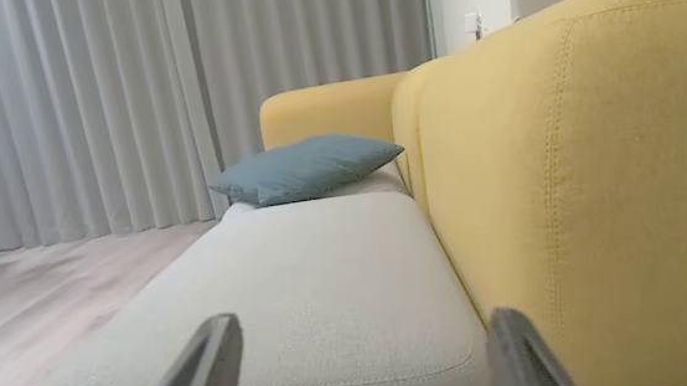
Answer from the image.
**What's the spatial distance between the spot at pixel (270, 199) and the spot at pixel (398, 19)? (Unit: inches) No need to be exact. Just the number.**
92

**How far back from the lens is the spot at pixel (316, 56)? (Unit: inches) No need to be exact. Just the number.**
149

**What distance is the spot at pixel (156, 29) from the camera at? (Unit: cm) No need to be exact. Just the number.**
376

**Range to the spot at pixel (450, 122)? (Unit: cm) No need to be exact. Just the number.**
100

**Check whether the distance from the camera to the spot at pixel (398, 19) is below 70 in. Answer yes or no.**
no

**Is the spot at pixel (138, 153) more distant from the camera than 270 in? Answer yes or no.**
no

